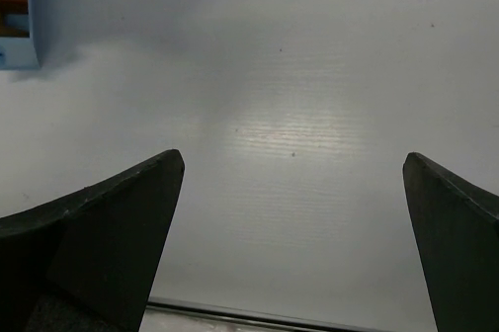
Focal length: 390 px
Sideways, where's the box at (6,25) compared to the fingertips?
30.6 centimetres to the left.

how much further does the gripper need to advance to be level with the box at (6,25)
Around 23.9 centimetres forward.

